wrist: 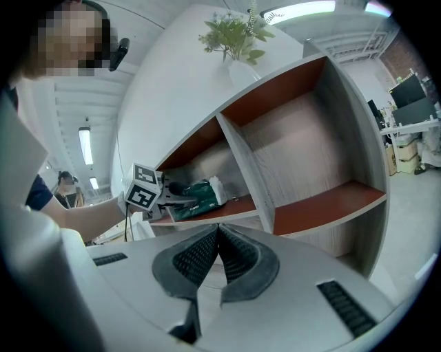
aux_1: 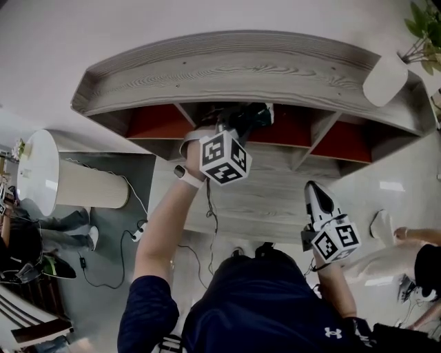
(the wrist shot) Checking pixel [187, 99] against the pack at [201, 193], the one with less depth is the pack at [201, 193].
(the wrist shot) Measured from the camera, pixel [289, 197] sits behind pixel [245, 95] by 9.8 cm.
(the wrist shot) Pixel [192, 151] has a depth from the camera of 34.4 cm.
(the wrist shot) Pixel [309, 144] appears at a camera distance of 21.8 cm.
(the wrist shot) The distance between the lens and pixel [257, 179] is 21.9 cm.
